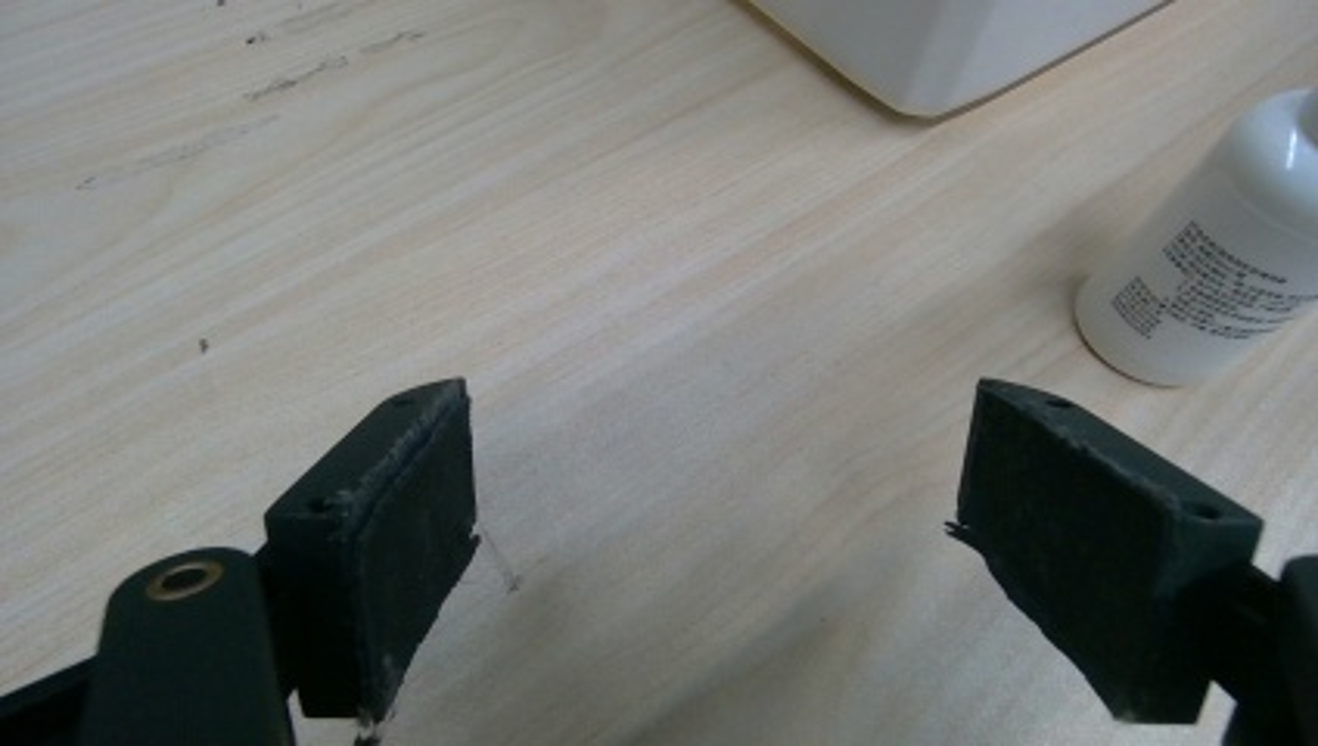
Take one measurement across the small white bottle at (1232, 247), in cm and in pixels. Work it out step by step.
Physical size ~ 3.0 cm
Edge pixels: (1173, 192), (1303, 313)
Size in the image = sqrt((1303 - 1173)**2 + (313 - 192)**2) = 178 px
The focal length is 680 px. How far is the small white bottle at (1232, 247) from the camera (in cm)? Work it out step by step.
Depth = focal length * physical size / size in the image = 680 * 3.0 / 178 = 11.5 cm
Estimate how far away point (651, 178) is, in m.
0.170
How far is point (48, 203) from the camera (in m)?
0.163
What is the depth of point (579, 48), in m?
0.195
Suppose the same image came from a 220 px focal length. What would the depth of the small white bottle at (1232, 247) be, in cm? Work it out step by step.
Depth = focal length * physical size / size in the image = 220 * 3.0 / 178 = 3.7 cm
